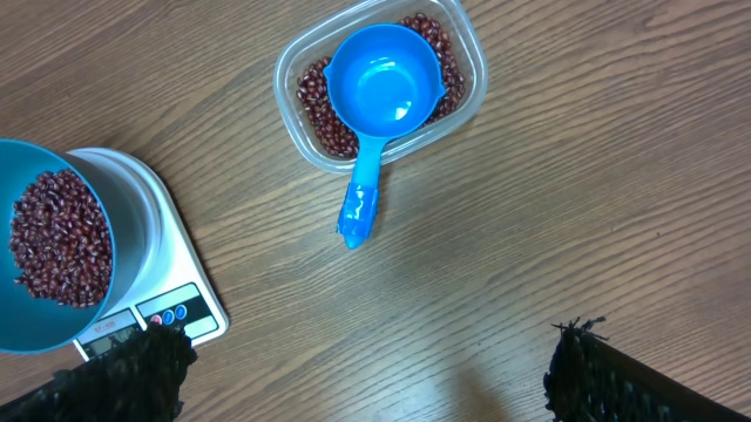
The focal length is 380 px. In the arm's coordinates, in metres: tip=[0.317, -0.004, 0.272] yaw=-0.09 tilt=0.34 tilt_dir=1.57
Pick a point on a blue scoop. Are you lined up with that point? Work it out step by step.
Blue scoop: pixel (381, 72)
Spot straight below the gripper: (383, 219)
Gap right in the picture: about -0.001 m
Gap up in the picture: about 0.131 m
Picture right, in the arm's axes = (cos(yaw), sin(yaw)) = (cos(-0.09), sin(-0.09)) = (0.996, -0.090)
Picture up, in the arm's axes = (-sin(yaw), cos(yaw)) = (0.090, 0.996)
Move = gap right * picture right + gap up * picture up = -0.001 * (0.996, -0.090) + 0.131 * (0.090, 0.996) = (0.011, 0.131) m
Goal = tip + move = (0.317, -0.004) + (0.011, 0.131) = (0.328, 0.127) m
Length of the move = sqrt(0.011^2 + 0.131^2) = 0.131 m
Lined up (within 0.02 m)? 0.131 >= 0.02, so no
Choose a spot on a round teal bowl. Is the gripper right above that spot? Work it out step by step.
Round teal bowl: pixel (42, 324)
Spot straight below the gripper: (383, 219)
Gap right in the picture: about -0.292 m
Gap up in the picture: about -0.086 m
Picture right, in the arm's axes = (cos(yaw), sin(yaw)) = (cos(-0.09), sin(-0.09)) = (0.996, -0.090)
Picture up, in the arm's axes = (-sin(yaw), cos(yaw)) = (0.090, 0.996)
Move = gap right * picture right + gap up * picture up = -0.292 * (0.996, -0.090) + (-0.086) * (0.090, 0.996) = (-0.299, -0.059) m
Goal = tip + move = (0.317, -0.004) + (-0.299, -0.059) = (0.018, -0.063) m
Length of the move = sqrt((-0.299)^2 + (-0.059)^2) = 0.305 m
Lined up (within 0.02 m)? 0.305 >= 0.02, so no
